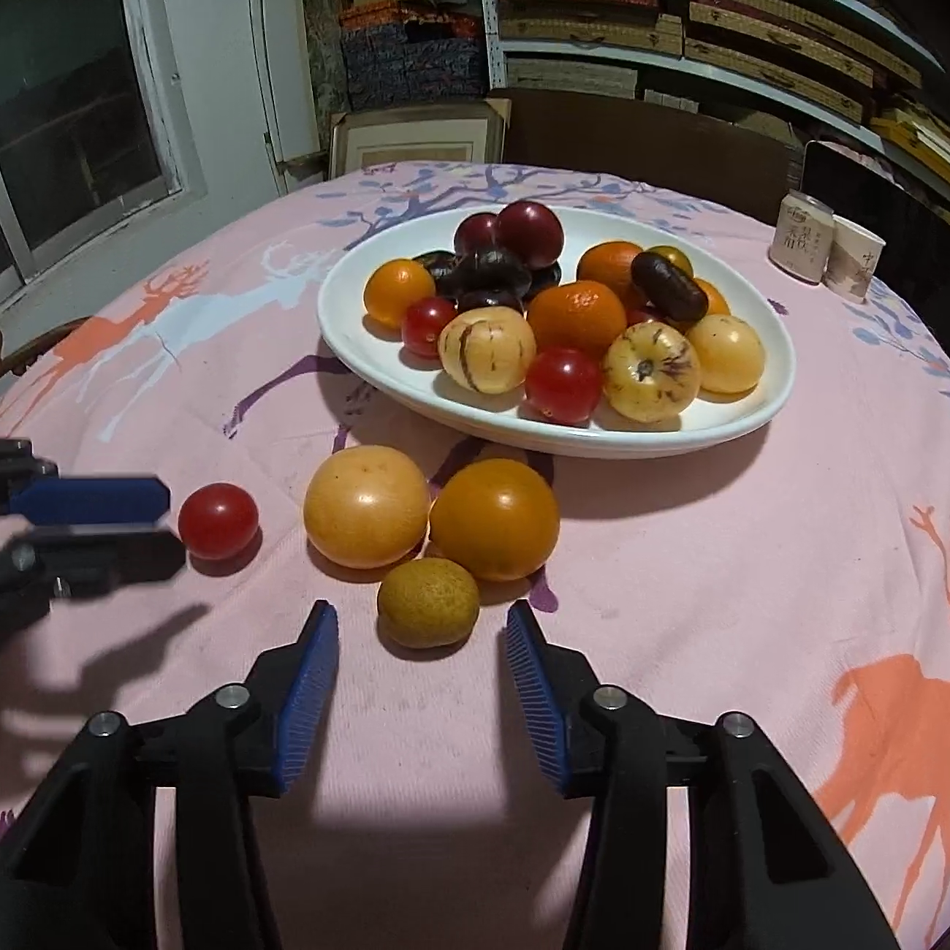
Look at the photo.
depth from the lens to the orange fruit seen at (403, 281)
approximately 202 mm
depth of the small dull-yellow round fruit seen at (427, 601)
approximately 117 mm
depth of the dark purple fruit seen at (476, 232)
approximately 238 mm
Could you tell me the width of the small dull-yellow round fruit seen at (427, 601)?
approximately 28 mm
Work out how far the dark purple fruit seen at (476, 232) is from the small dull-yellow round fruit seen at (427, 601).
approximately 226 mm
